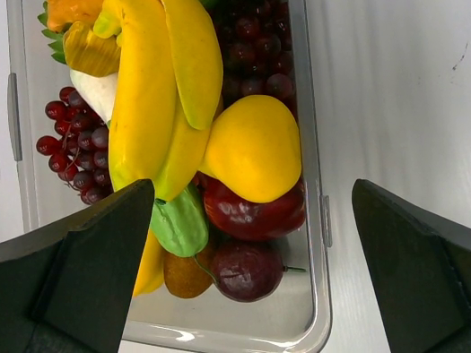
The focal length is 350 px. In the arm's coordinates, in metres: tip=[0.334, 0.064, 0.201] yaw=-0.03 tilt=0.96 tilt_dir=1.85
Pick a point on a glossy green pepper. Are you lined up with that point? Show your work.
Glossy green pepper: pixel (178, 225)
Where the gripper would land if lowered straight down: (309, 174)
Gap right in the image ~ -0.107 m
Gap up in the image ~ -0.043 m
Image right, in the arm's axes = (cos(yaw), sin(yaw)) = (cos(-0.03), sin(-0.03)) = (1.000, -0.030)
Image up, in the arm's axes = (-sin(yaw), cos(yaw)) = (0.030, 1.000)
Move = gap right * image right + gap up * image up = -0.107 * (1.000, -0.030) + (-0.043) * (0.030, 1.000) = (-0.108, -0.040) m
Target = tip + move = (0.334, 0.064) + (-0.108, -0.040) = (0.226, 0.024) m
Distance to move = sqrt((-0.108)**2 + (-0.040)**2) = 0.115 m
Lined up (within 0.02 m)? 0.115 >= 0.02, so no
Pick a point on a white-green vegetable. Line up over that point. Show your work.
White-green vegetable: pixel (97, 90)
Where the gripper would land if lowered straight down: (309, 174)
Gap right in the image ~ -0.193 m
Gap up in the image ~ 0.070 m
Image right, in the arm's axes = (cos(yaw), sin(yaw)) = (cos(-0.03), sin(-0.03)) = (1.000, -0.030)
Image up, in the arm's axes = (-sin(yaw), cos(yaw)) = (0.030, 1.000)
Move = gap right * image right + gap up * image up = -0.193 * (1.000, -0.030) + 0.070 * (0.030, 1.000) = (-0.191, 0.076) m
Target = tip + move = (0.334, 0.064) + (-0.191, 0.076) = (0.143, 0.140) m
Distance to move = sqrt((-0.191)**2 + 0.076**2) = 0.206 m
Already lined up (within 0.02 m)? 0.206 >= 0.02, so no
